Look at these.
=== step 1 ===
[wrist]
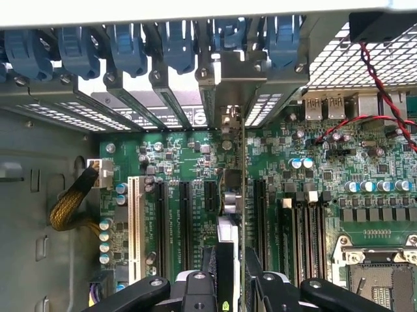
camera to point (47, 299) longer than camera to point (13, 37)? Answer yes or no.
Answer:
yes
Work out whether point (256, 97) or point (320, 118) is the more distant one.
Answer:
point (320, 118)
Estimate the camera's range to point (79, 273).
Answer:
0.196 m
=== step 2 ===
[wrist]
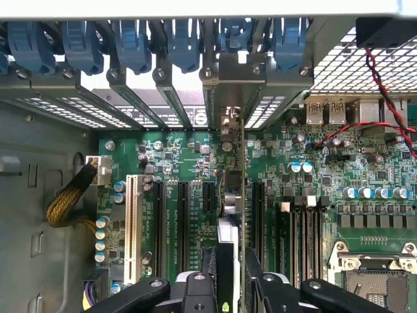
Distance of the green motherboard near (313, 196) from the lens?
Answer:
0.195 m
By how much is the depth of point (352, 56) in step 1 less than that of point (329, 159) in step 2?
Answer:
0.083 m
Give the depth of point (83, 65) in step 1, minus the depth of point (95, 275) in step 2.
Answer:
-0.101 m
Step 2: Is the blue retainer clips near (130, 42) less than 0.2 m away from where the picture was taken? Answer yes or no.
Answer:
yes
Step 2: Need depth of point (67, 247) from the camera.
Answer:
0.187 m
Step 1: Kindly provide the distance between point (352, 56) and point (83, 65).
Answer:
0.128 m
